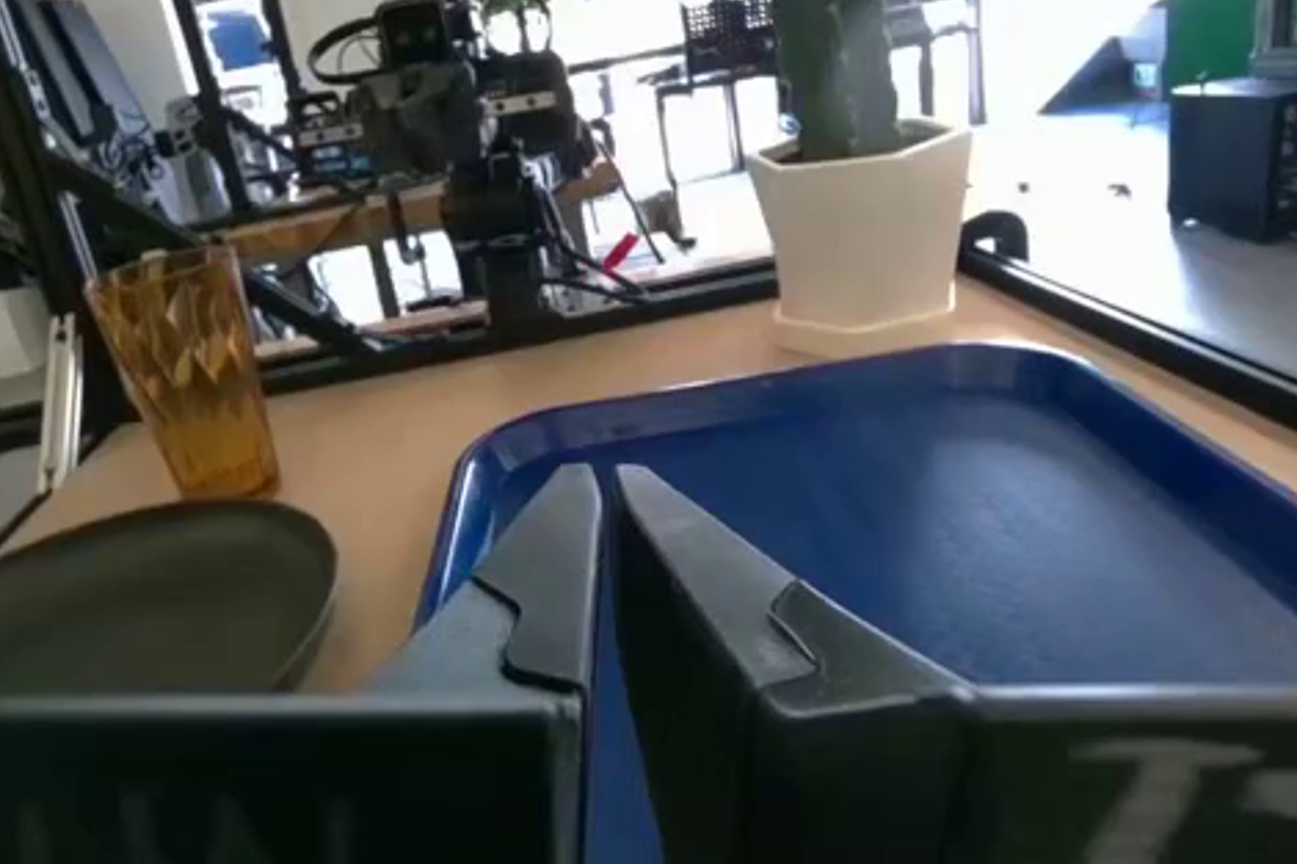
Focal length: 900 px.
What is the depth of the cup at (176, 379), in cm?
54.0
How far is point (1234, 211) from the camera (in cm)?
344.2
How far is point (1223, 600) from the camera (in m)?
0.325
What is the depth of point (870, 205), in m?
0.572
